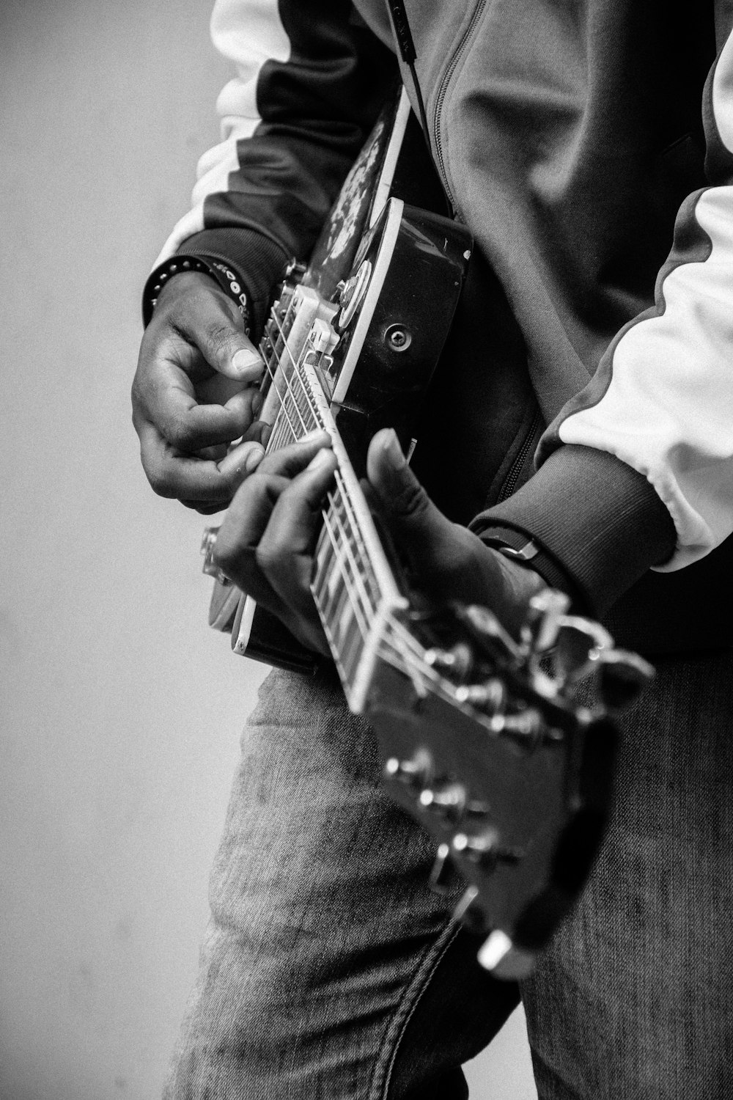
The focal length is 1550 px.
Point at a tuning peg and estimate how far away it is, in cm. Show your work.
Pixel: (484, 848)
Endpoints: (453, 840), (521, 857)
Size in pixels = sqrt((521 - 453)**2 + (857 - 840)**2) = 70 px
True size ~ 3.7 cm
Distance from the camera = focal length * true size / size in pixels = 1550 * 3.7 / 70 = 81.9 cm
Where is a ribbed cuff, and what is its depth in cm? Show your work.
Pixel: (589, 521)
Endpoints: (521, 488), (668, 556)
Size in pixels = sqrt((668 - 521)**2 + (556 - 488)**2) = 162 px
True size ~ 10.8 cm
Distance from the camera = focal length * true size / size in pixels = 1550 * 10.8 / 162 = 103.3 cm
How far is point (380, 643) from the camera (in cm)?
83.9
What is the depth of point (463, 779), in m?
0.829
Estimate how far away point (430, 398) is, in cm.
132.1
